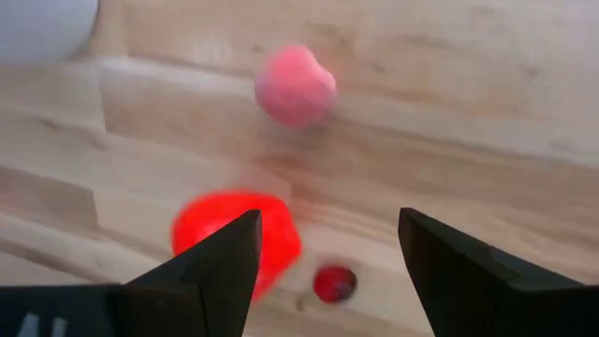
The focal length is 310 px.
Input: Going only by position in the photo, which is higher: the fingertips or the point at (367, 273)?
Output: the fingertips
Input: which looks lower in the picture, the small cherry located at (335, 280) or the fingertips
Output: the small cherry located at (335, 280)
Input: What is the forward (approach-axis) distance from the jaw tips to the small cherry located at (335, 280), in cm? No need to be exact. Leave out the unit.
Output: 3
